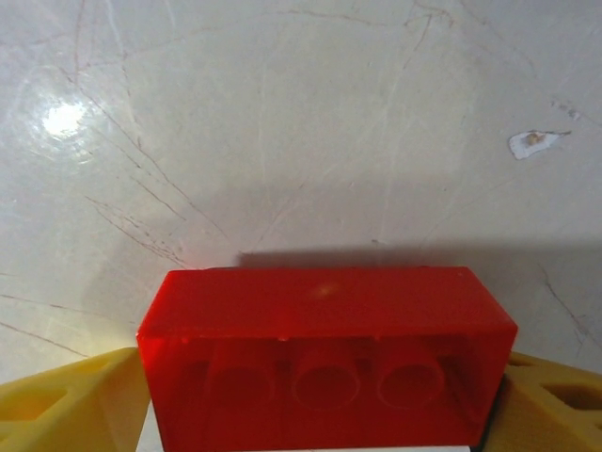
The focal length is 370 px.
What is the depth value of pixel (448, 188) (metres)? Answer in JSON.
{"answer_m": 0.076}
Depth estimate for pixel (190, 350), please. Use metres. Answer in JSON.
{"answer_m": 0.065}
For this image, determine the depth of pixel (408, 354). Use metres. Answer in JSON.
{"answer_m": 0.065}
From this vantage point, how far off is pixel (269, 191) (metres)? Answer in JSON.
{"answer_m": 0.075}
how far away is pixel (543, 414) from the camera in this shot
Use metres. Answer in JSON.
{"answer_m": 0.062}
Camera-to-pixel (487, 431) range (metres)? Answer in JSON.
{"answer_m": 0.079}
What's the distance to pixel (576, 75) from the camera position (metres)? Answer in JSON.
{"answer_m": 0.067}
